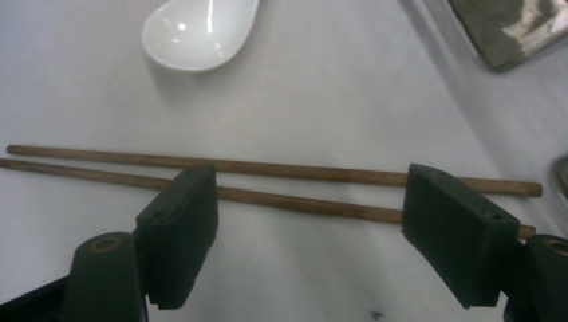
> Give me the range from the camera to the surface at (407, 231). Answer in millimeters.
Depth: 94 millimeters.
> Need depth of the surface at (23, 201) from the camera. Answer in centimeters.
It's roughly 13.6 centimeters from the lens.
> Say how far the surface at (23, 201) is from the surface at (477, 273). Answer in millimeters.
Looks like 182 millimeters.
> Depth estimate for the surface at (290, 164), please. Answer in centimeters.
The camera is 14.2 centimeters from the surface at (290, 164).
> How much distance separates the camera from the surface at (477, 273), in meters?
Roughly 0.068 meters from the viewpoint.
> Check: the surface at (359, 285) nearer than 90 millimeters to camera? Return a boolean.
false
